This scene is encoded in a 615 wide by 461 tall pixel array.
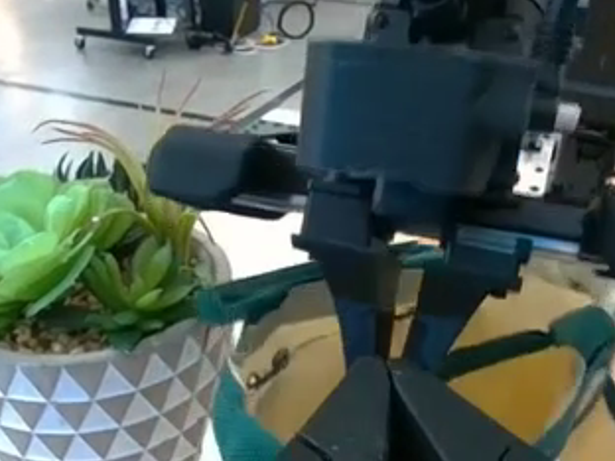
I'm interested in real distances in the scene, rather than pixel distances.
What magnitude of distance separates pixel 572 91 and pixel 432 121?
459 millimetres

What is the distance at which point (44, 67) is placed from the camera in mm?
3760

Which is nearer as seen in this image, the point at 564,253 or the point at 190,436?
the point at 564,253

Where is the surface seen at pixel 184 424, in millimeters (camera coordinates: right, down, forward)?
(-55, 87, 281)

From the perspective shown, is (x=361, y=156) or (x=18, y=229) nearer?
(x=361, y=156)

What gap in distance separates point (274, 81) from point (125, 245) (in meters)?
3.465

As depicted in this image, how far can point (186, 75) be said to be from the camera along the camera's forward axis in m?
3.697

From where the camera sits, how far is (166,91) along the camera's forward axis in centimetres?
345.0

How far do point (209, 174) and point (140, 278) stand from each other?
7.7 centimetres

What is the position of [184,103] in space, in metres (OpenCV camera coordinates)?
(-0.579, -0.596, 3.083)

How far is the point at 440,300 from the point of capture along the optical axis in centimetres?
20.1

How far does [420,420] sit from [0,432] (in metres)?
0.241

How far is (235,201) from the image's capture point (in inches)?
9.35

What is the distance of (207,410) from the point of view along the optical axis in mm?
294

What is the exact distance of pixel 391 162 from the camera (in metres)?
0.157

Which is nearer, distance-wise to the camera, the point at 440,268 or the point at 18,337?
the point at 440,268

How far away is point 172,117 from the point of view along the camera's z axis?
3.122 m

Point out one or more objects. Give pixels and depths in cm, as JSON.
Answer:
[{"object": "plant pot", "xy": [77, 404], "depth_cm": 25.2}]
